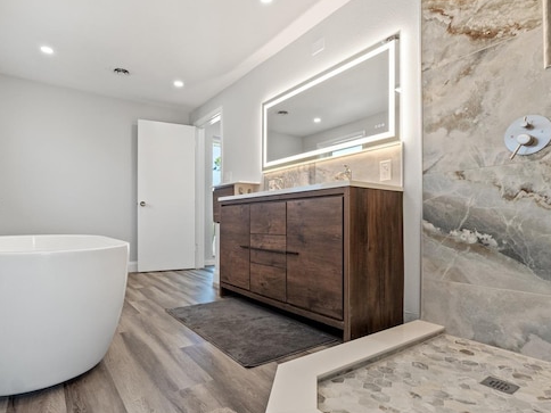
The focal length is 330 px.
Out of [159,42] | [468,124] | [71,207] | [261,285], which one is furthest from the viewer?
[71,207]

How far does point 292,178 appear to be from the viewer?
3056 millimetres

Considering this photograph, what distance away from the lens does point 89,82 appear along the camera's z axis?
400cm

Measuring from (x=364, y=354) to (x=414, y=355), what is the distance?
0.27 metres

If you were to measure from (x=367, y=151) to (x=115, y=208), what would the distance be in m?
3.55

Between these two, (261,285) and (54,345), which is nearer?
(54,345)

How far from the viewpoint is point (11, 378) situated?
1.25 metres

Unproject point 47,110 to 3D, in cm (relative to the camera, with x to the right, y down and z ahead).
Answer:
(-281, -117, 403)

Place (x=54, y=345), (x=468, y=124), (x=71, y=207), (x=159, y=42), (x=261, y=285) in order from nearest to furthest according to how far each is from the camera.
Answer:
(x=54, y=345), (x=468, y=124), (x=261, y=285), (x=159, y=42), (x=71, y=207)

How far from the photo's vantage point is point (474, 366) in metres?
1.46

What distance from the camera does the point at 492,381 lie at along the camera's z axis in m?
1.33

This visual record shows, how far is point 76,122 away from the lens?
422 centimetres

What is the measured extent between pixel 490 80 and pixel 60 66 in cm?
400

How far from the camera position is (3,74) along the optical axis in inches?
148

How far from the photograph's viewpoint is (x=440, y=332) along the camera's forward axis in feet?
5.99

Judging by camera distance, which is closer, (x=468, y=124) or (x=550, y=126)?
(x=550, y=126)

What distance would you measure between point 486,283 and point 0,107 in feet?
16.3

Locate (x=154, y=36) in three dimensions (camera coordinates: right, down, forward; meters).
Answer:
(-1.12, -1.56, 3.05)

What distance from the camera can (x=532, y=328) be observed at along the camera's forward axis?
155 centimetres

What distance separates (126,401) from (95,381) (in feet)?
0.83

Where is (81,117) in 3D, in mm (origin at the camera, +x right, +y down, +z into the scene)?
(-2514, -1145, 4248)

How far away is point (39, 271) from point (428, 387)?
5.16 feet

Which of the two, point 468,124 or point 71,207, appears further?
point 71,207
